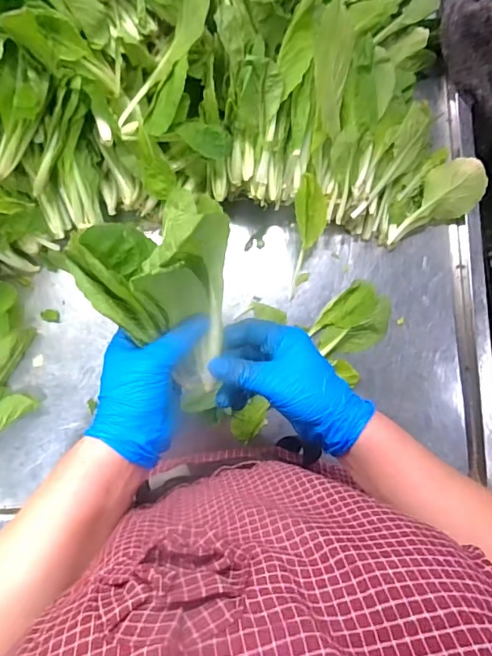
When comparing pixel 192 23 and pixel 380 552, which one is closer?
pixel 380 552

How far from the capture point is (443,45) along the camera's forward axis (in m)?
0.566

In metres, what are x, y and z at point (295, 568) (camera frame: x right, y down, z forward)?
(0.025, 0.123, 0.232)

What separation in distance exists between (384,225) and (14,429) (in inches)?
20.19

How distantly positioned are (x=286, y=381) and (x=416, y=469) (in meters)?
0.121

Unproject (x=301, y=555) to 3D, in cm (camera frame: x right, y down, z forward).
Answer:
(3.0, 12.3, 24.5)

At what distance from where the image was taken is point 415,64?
582 mm

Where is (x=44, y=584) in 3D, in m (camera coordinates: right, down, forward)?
(-0.132, 0.167, 0.296)

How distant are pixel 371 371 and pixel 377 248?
160mm

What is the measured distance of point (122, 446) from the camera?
1.116ft

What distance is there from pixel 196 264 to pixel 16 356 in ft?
0.966

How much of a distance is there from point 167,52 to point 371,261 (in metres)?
0.337

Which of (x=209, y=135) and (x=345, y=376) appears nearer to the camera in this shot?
(x=209, y=135)

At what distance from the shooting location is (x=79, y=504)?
12.61 inches

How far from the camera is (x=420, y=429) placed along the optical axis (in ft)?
1.838

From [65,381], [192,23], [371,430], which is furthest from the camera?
[65,381]

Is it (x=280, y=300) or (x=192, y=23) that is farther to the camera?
(x=280, y=300)

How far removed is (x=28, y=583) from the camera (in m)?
0.292

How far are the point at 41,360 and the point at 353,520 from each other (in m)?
0.421

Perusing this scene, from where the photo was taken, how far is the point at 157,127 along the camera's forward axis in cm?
44.9

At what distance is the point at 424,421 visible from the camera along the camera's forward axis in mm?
561

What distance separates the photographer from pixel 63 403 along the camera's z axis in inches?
21.26

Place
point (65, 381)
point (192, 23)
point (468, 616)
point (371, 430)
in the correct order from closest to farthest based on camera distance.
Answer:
point (468, 616)
point (371, 430)
point (192, 23)
point (65, 381)
